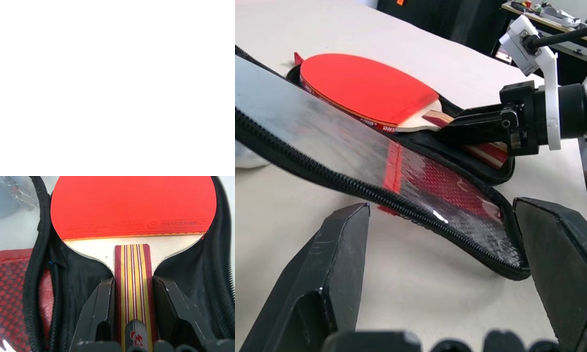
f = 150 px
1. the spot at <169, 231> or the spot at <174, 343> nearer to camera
The spot at <174, 343> is closer to the camera.
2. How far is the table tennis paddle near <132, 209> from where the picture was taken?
Approximately 11.5 cm.
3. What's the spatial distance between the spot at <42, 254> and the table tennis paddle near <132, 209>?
Best guess: 8.3 cm.
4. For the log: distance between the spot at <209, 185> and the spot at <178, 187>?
It's about 2.5 cm.
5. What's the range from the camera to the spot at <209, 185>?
11.6 cm from the camera.
